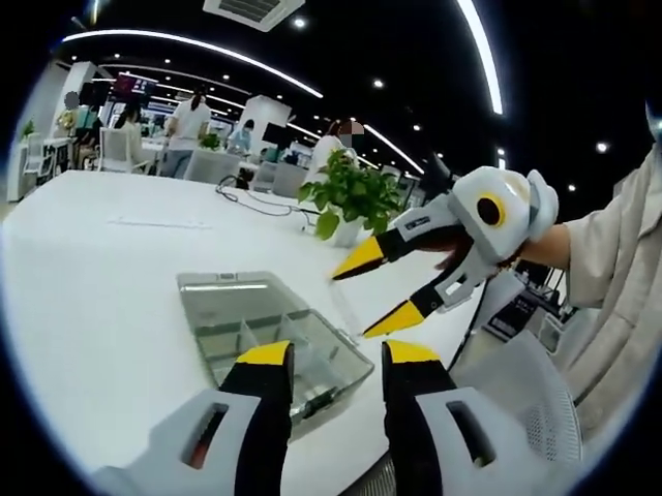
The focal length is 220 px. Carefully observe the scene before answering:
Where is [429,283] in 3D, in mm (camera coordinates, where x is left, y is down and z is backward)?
(-78, 30, -169)

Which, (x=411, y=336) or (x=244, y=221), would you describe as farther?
(x=244, y=221)

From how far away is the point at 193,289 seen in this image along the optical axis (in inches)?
9.46

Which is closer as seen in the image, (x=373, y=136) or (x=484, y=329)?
(x=484, y=329)

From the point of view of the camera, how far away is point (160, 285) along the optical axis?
243 mm

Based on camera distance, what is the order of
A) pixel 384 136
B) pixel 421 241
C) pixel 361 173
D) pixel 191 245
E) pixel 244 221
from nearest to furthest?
pixel 421 241 → pixel 191 245 → pixel 244 221 → pixel 361 173 → pixel 384 136

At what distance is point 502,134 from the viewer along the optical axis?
2618mm

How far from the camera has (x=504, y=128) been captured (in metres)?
2.438

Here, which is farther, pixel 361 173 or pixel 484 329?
pixel 484 329

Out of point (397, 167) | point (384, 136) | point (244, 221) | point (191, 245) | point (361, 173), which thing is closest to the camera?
point (191, 245)

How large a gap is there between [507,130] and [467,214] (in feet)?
13.372

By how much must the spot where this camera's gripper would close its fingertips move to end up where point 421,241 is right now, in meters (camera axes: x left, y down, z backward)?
(-0.074, -0.064, -0.072)

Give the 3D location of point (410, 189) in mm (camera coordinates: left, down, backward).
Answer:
(-1890, -1480, -5233)

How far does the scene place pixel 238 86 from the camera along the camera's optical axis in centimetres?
381.0

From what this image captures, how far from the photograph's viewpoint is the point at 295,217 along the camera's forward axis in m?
0.914

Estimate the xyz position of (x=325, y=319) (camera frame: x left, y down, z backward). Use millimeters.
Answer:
(14, 94, -273)

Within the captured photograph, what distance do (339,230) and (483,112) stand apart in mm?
3613

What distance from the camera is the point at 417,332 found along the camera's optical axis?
406 millimetres

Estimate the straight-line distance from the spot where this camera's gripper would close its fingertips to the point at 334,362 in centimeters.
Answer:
15.7

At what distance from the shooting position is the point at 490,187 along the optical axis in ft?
0.409

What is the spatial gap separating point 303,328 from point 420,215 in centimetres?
20.1

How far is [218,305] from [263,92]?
5.863m

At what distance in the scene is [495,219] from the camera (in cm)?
13.0

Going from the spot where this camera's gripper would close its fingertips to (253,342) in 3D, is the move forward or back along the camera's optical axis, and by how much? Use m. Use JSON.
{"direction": "forward", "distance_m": 0.071}

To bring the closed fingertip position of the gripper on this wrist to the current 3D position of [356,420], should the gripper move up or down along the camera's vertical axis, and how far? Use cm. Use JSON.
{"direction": "down", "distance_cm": 13.1}

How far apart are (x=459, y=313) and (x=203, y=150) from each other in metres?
1.848

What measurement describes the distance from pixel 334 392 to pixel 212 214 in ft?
1.987
